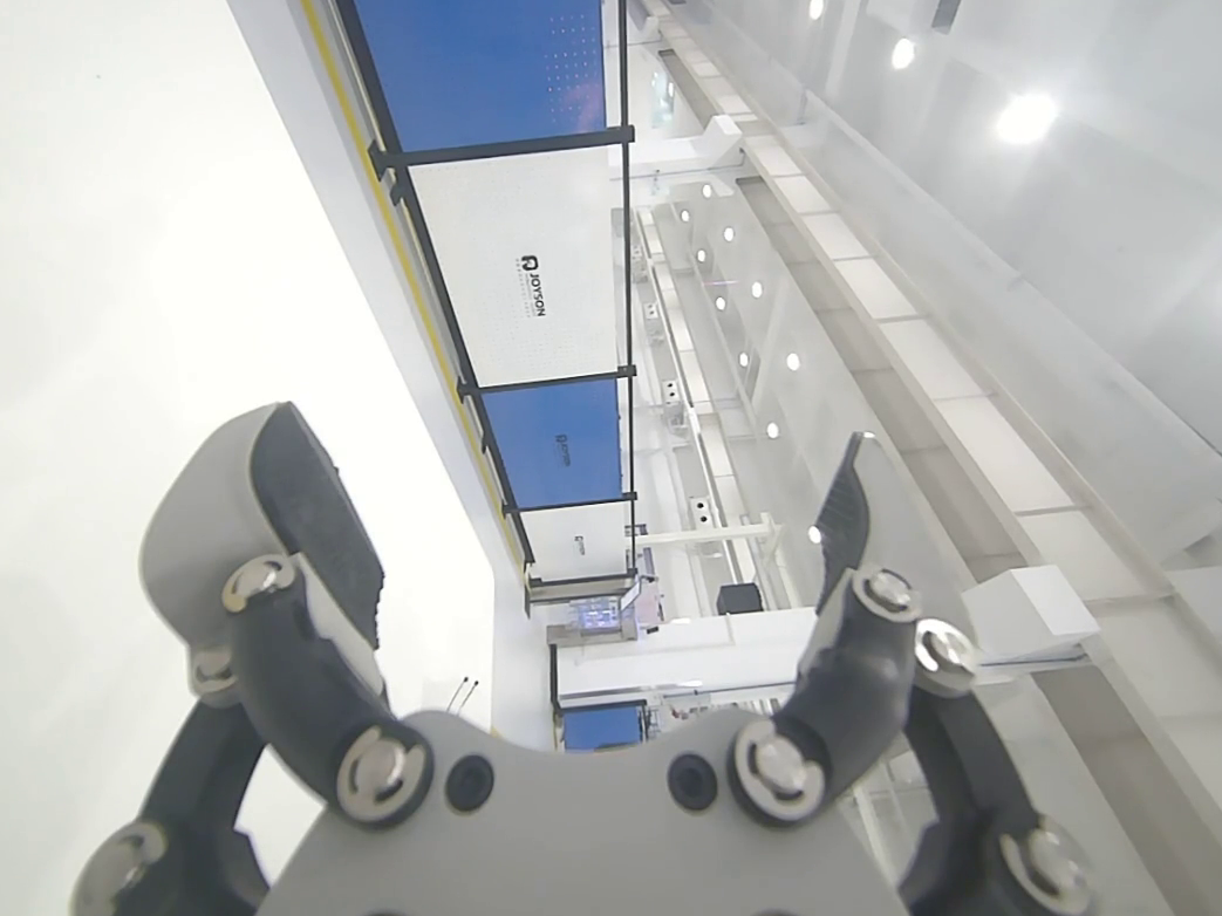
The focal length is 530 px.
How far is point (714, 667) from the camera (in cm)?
365.9
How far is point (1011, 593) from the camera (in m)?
2.491
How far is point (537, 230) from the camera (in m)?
2.243
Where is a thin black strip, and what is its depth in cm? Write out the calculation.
Position in the image: (577, 138)
Edge pixels: (378, 165), (633, 129)
Span in the image = sqrt((633 - 378)^2 + (165 - 129)^2) = 258 px
True span ≈ 101.1 cm
Distance from the camera = focal length * true span / span in the image = 530 * 101.1 / 258 = 207.7 cm
